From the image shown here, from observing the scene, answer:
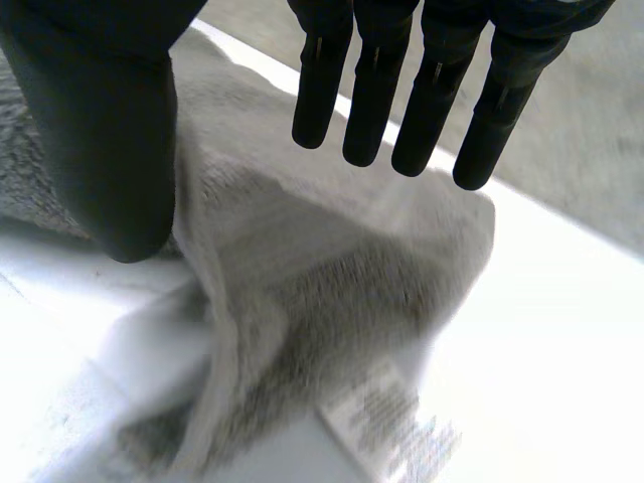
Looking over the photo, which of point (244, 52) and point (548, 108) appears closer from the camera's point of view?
point (548, 108)

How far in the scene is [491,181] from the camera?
502 mm

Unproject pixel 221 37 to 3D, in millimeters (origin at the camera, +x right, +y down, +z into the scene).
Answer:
(-167, -346, 680)

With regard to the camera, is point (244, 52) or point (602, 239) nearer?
point (602, 239)

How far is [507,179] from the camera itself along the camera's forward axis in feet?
1.80

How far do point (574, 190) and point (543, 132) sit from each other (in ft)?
0.28

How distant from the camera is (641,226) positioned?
1.616ft

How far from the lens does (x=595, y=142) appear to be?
489 mm

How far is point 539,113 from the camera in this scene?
19.98 inches

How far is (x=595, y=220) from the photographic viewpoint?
0.51 m

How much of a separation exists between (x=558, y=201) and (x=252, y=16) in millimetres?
557

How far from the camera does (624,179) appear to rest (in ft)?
1.60

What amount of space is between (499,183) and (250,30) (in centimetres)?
47.7

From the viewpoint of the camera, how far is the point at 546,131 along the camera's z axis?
1.673 ft

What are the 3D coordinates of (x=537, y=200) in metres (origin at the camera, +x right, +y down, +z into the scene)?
(0.300, -0.051, 0.539)

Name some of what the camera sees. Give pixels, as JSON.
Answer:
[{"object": "white label", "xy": [392, 428]}]

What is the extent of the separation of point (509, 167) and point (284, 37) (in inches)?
16.05
